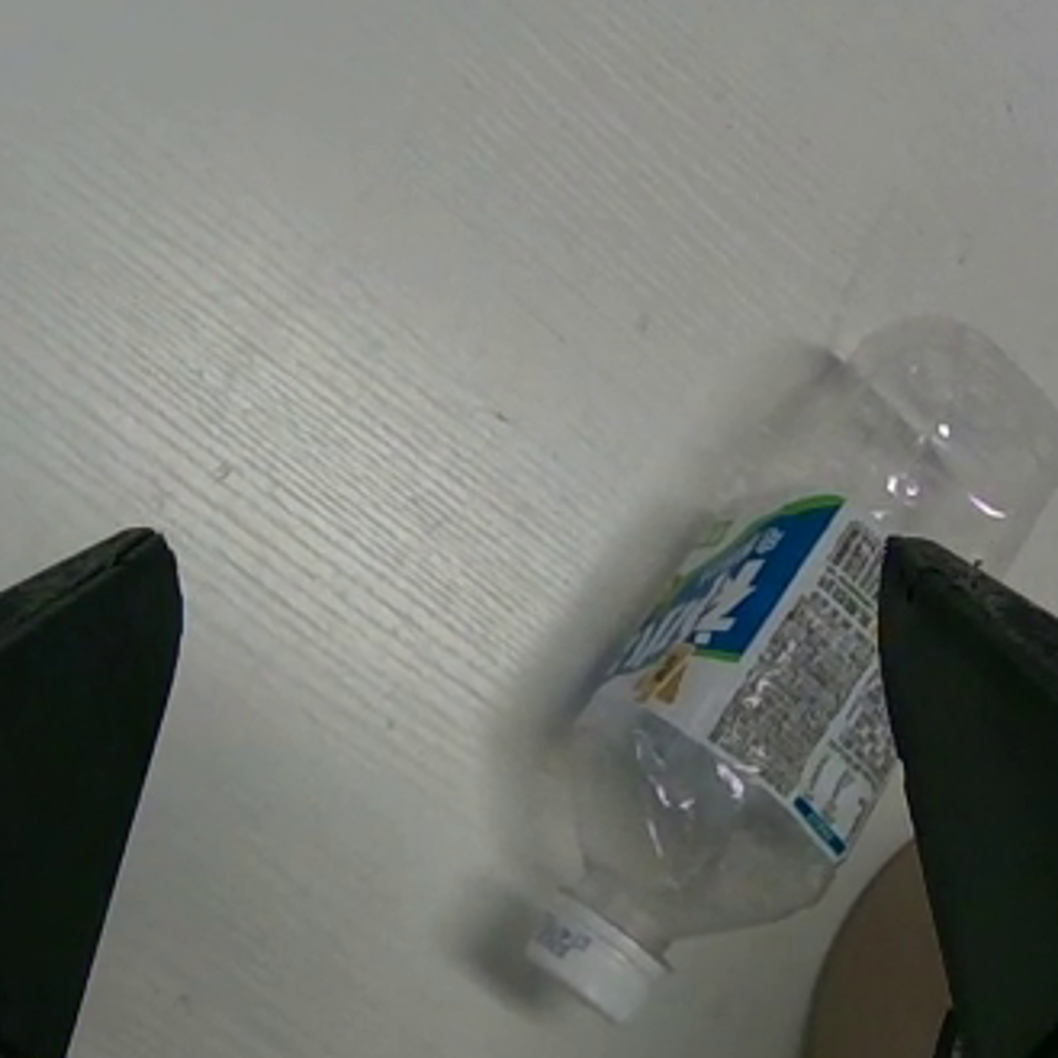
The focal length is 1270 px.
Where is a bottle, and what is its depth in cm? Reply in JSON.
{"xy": [731, 757], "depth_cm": 28.5}
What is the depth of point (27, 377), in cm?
29.7
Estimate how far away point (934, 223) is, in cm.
40.8
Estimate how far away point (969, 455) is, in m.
0.323
